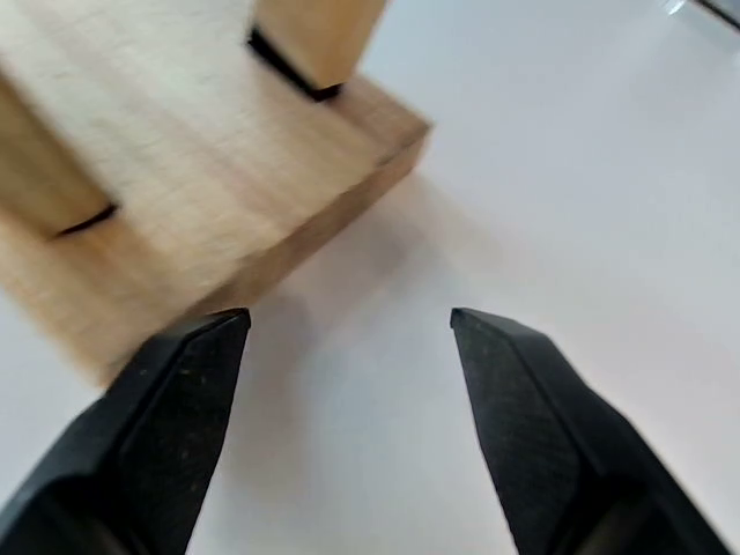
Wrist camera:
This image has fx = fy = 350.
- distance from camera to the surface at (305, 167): 4.5 inches
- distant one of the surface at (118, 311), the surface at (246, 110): the surface at (246, 110)
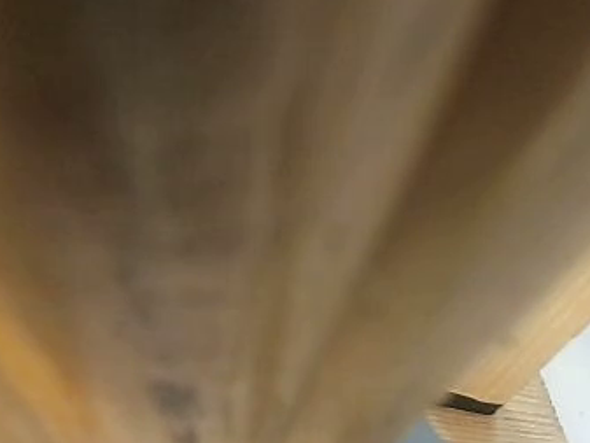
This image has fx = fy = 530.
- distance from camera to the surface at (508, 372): 9.0 inches
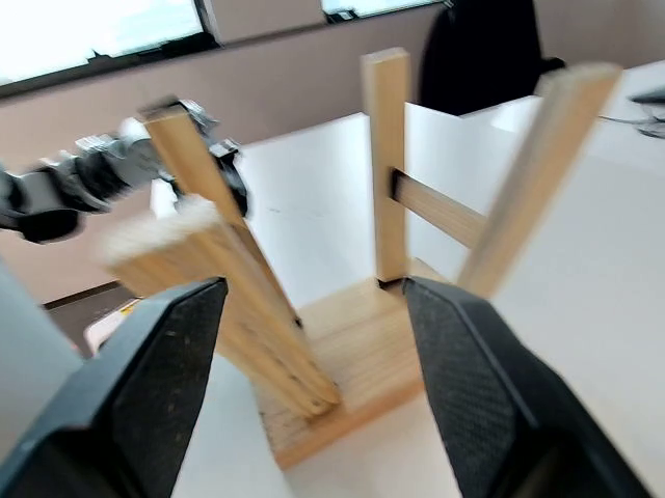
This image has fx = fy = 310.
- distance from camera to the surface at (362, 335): 12.0 inches
